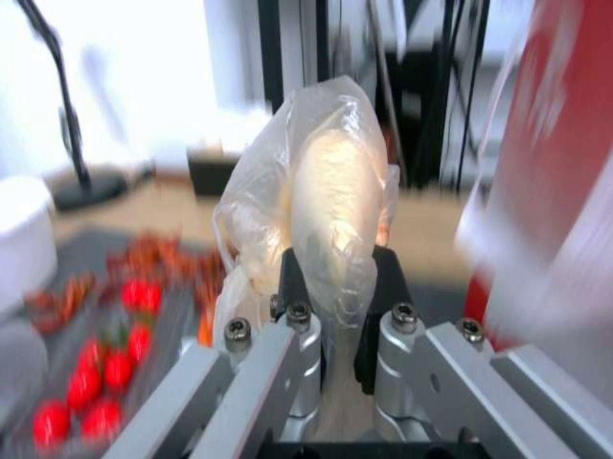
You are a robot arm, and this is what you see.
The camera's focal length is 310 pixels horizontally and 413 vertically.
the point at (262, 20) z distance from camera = 75.0 centimetres
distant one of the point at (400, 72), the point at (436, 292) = The point at (400, 72)
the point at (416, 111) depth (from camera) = 238.0 centimetres
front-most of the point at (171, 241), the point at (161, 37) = The point at (171, 241)
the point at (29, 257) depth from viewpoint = 43.5 centimetres
